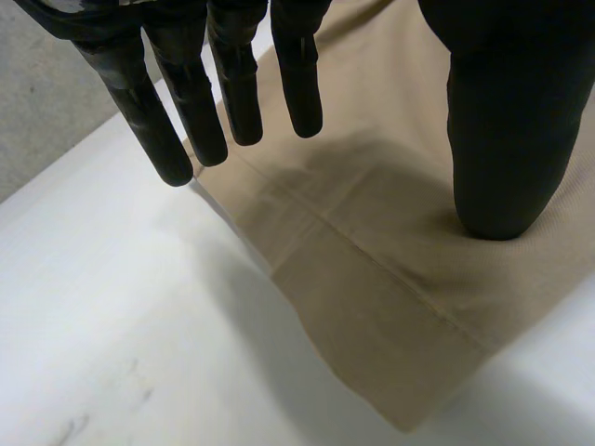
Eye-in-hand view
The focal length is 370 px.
Which has the larger depth value, the surface at (26, 270) or the surface at (91, 139)?
surface at (91, 139)
Kindly provide the distance between the surface at (36, 31) and the surface at (26, 270). (in m) A rough figure will do.
0.38
Nearer to camera: the surface at (36, 31), or the surface at (101, 194)?
surface at (101, 194)
Which object lies further away from the lens, the surface at (157, 226) or the surface at (43, 145)?
surface at (43, 145)
